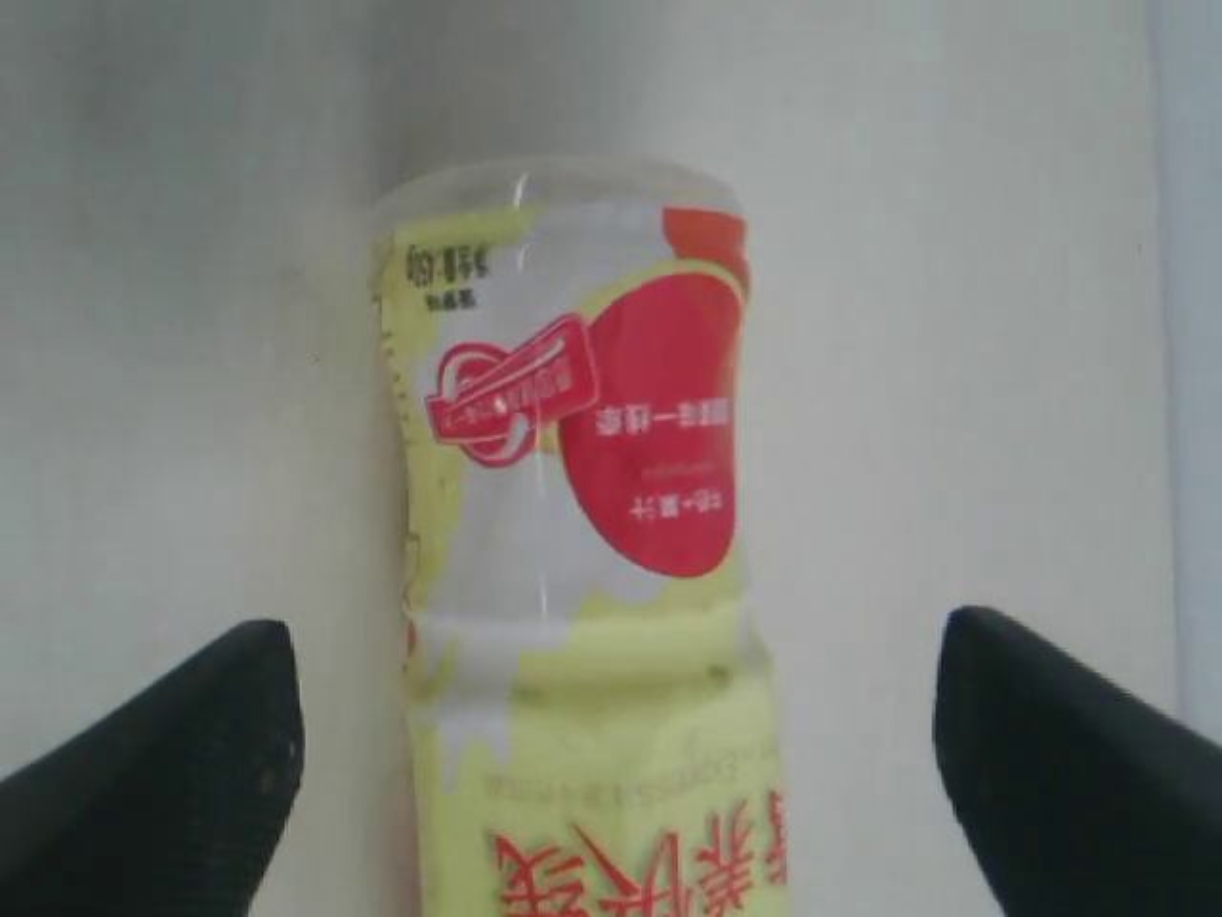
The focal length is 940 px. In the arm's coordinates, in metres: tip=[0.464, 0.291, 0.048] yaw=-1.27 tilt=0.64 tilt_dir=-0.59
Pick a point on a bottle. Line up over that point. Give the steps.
Bottle: at (581, 574)
Going straight down, the gripper lands at: (558, 660)
Gap right in the picture ≈ 0.004 m
Gap up in the picture ≈ 0.011 m
Picture right, in the arm's axes = (cos(yaw), sin(yaw)) = (cos(-1.27), sin(-1.27)) = (0.296, -0.955)
Picture up, in the arm's axes = (-sin(yaw), cos(yaw)) = (0.955, 0.296)
Move = gap right * picture right + gap up * picture up = 0.004 * (0.296, -0.955) + 0.011 * (0.955, 0.296) = (0.012, -0.001) m
New position = tip + move = (0.464, 0.291) + (0.012, -0.001) = (0.476, 0.290) m
Length of the move = sqrt(0.012^2 + (-0.001)^2) = 0.012 m
Lined up before the move (within 0.02 m)? 0.012 < 0.02, so yes
